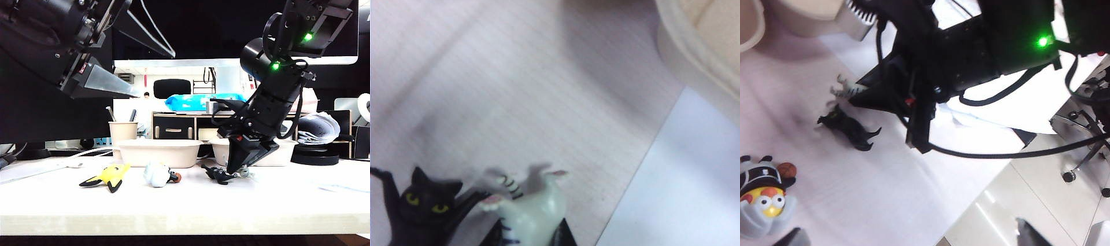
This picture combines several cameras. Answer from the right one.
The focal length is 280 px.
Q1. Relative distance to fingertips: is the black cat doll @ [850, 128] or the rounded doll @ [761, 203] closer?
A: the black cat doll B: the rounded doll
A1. B: the rounded doll

